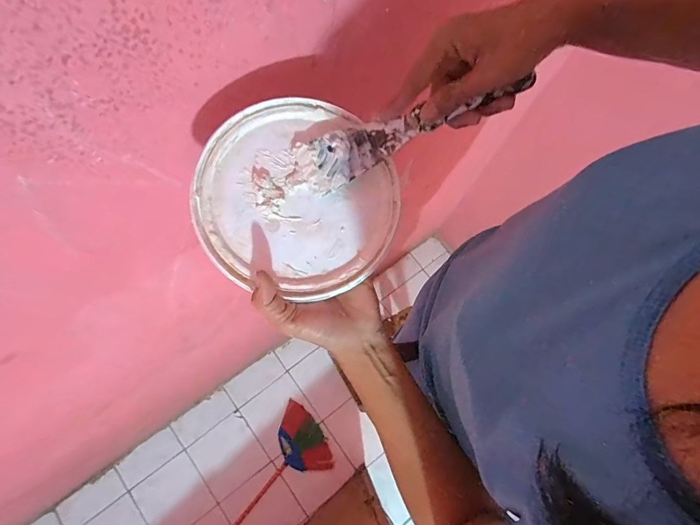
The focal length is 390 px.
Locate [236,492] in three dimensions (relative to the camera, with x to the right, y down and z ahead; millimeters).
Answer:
(-571, 1159, 1960)

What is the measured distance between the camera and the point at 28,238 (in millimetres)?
391

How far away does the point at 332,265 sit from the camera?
34.3 centimetres

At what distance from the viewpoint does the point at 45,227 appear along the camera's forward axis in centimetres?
39.1

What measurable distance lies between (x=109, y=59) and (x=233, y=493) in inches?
85.17

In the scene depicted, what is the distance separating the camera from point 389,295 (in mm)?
2266

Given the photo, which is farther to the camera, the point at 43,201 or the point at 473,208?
the point at 473,208

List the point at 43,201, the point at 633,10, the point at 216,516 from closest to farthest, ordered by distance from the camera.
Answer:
1. the point at 633,10
2. the point at 43,201
3. the point at 216,516

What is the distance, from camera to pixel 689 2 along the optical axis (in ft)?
0.930

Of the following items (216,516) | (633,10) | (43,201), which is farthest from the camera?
(216,516)

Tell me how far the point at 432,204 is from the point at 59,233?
177.3 centimetres

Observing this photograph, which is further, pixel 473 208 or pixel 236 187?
pixel 473 208

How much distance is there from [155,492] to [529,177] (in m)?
2.284

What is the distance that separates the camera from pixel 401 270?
2.257 meters

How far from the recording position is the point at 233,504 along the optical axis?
1.934 meters

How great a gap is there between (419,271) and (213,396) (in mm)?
1301

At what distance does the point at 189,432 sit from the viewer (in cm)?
200.9

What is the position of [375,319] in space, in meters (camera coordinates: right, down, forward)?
(0.023, 0.051, 0.343)

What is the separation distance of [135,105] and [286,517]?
2.117 metres

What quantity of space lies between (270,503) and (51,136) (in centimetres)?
208.6

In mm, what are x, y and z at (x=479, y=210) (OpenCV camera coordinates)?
(630, -252, 1897)

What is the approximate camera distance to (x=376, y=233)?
351mm
